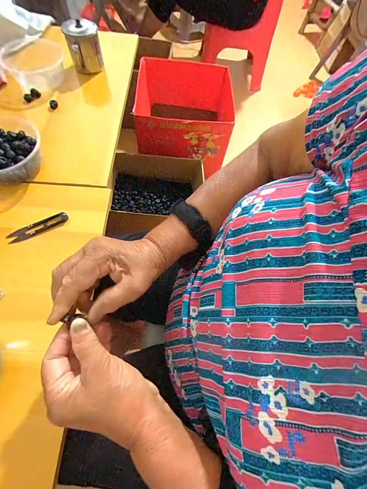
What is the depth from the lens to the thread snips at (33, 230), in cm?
40.9
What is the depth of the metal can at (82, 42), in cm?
57.3
